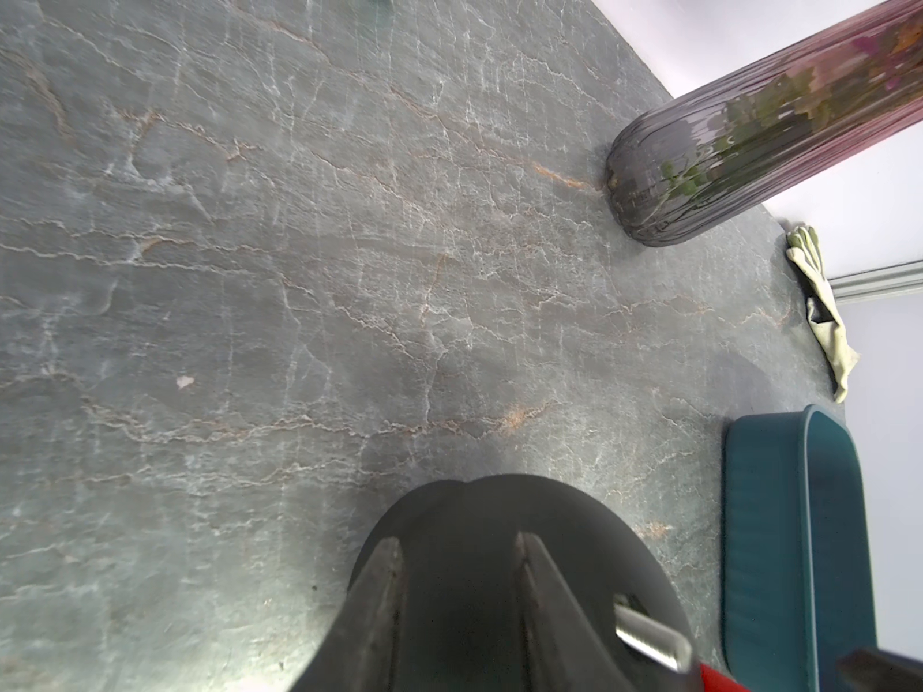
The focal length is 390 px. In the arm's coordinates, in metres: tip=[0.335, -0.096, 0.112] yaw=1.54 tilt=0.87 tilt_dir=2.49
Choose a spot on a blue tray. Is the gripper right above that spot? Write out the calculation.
Blue tray: at (798, 582)
Where the gripper would land: (328, 501)
Error right in the image ≈ 0.340 m
Error up in the image ≈ -0.079 m
Image right, in the arm's axes = (cos(yaw), sin(yaw)) = (cos(1.54), sin(1.54)) = (0.031, 1.000)
Image up, in the arm's axes = (-sin(yaw), cos(yaw)) = (-1.000, 0.031)
Move = error right * image right + error up * image up = 0.340 * (0.031, 1.000) + (-0.079) * (-1.000, 0.031) = (0.090, 0.338) m
Goal = tip + move = (0.335, -0.096) + (0.090, 0.338) = (0.425, 0.242) m
Distance to move = sqrt(0.090^2 + 0.338^2) = 0.350 m
Lined up (within 0.02 m)? 0.350 >= 0.02, so no
